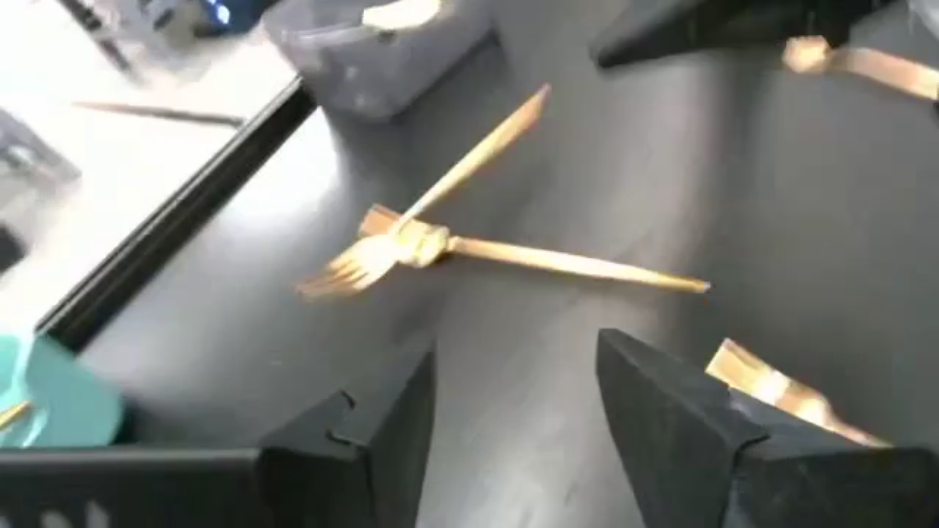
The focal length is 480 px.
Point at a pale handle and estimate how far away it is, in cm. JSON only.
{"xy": [543, 258], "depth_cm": 28.8}
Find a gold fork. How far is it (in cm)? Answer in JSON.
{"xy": [363, 263], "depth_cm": 32.8}
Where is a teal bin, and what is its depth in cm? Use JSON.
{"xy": [69, 417], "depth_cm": 25.5}
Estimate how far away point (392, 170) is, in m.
0.381
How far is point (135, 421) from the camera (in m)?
0.296
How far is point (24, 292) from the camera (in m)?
1.876
